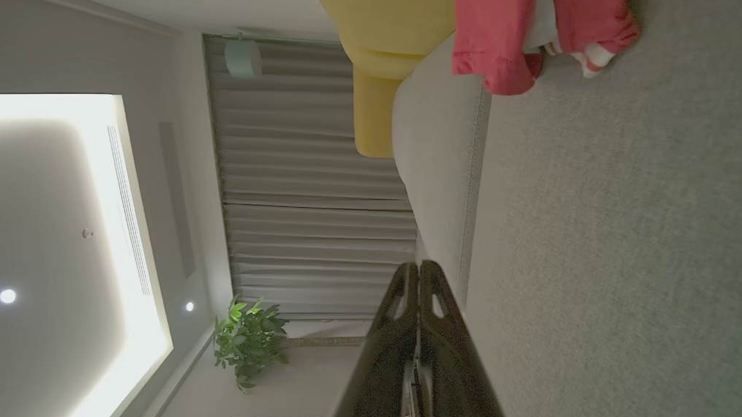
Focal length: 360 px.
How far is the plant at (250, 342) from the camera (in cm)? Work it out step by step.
True size: about 72.1 cm
Opposite edges: (250, 307), (250, 387)
Size in the image = 387 - 307 = 80 px
Depth = focal length * true size / size in the image = 360 * 72.1 / 80 = 324.4 cm
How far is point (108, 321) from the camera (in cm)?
268.1
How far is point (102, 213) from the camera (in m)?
2.591
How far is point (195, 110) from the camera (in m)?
3.257
